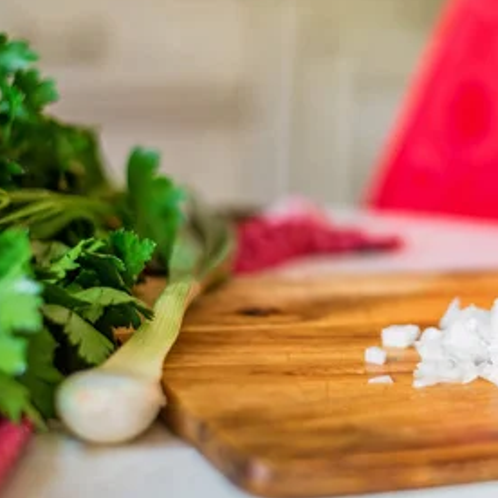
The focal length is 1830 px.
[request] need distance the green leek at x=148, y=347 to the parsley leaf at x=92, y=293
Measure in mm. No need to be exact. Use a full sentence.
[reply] The distance of the green leek at x=148, y=347 from the parsley leaf at x=92, y=293 is about 31 millimeters.
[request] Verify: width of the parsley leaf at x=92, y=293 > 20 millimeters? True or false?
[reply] True.
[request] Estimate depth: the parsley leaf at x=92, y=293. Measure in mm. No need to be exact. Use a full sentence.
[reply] Measured from the camera, the parsley leaf at x=92, y=293 is 658 millimeters away.
